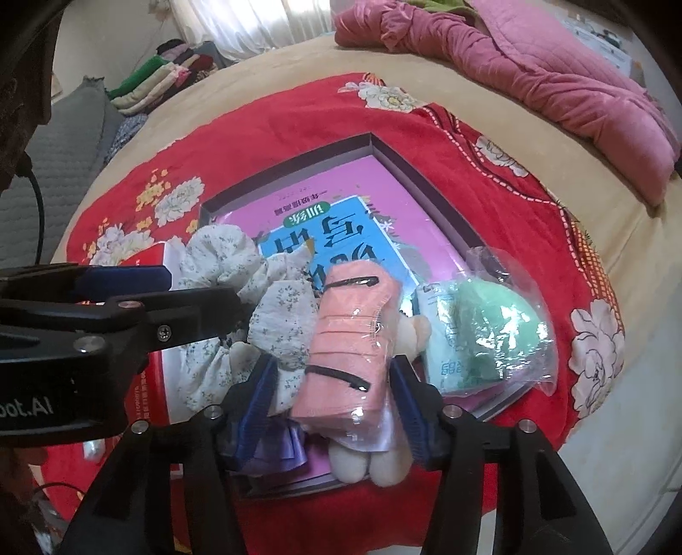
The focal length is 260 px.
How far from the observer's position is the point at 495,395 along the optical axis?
0.447ft

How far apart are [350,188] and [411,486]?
0.28 m

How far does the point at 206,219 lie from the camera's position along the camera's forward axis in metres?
0.27

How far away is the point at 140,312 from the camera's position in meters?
0.06

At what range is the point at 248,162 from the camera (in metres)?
0.35

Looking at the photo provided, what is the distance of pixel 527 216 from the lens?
0.21m

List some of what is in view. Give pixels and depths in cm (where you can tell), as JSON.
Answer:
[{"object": "cream plush toy", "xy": [371, 461], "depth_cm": 11.5}, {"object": "clear plastic bag", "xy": [482, 333]}]

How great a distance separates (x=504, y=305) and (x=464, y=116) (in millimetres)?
376

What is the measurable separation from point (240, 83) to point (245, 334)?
40.07 inches

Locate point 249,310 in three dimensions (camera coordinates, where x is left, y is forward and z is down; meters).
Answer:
(0.045, 0.133, 0.009)

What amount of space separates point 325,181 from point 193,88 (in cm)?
145.4

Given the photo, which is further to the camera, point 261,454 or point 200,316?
point 261,454

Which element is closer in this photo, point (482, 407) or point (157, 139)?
point (482, 407)

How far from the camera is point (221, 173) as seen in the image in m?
0.35

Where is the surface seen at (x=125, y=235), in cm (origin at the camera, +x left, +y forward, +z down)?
(38.5, 36.1, -10.5)

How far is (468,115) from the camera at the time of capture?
322mm

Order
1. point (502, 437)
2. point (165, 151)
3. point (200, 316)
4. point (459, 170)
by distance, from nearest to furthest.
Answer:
point (502, 437) → point (200, 316) → point (459, 170) → point (165, 151)

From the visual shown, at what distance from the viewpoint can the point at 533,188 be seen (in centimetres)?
20.9
